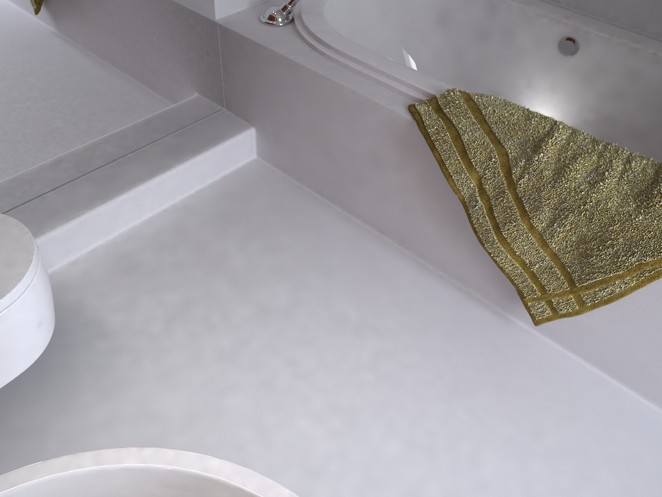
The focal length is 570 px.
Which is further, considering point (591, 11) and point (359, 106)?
point (591, 11)

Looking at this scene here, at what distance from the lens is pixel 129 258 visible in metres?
1.73

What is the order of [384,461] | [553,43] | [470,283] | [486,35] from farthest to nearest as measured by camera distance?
[486,35] > [553,43] > [470,283] > [384,461]

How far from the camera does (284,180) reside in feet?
6.68

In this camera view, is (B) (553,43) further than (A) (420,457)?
Yes

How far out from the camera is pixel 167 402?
140 cm

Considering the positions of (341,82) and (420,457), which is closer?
(420,457)

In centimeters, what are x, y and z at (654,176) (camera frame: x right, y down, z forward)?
(73, -16, 130)

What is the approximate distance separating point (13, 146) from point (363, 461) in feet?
4.07

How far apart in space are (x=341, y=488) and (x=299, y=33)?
1.35 meters

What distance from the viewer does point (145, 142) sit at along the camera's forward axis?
190 centimetres

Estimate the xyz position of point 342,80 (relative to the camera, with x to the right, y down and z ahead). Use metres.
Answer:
(0.03, -0.48, 1.65)

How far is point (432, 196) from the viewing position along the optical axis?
162cm

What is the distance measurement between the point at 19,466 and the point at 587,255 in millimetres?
1372

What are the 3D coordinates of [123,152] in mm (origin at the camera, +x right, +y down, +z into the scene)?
(-672, -311, 1860)

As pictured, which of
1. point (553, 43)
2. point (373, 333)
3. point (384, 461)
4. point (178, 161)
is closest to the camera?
point (384, 461)

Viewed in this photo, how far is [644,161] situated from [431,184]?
523 mm

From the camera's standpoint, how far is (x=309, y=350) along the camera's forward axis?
1.53 m

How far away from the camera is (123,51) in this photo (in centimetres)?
167

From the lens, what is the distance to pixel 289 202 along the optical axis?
6.41 ft

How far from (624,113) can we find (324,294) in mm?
1228

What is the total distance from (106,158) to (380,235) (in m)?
0.91

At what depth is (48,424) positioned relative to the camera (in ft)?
4.40
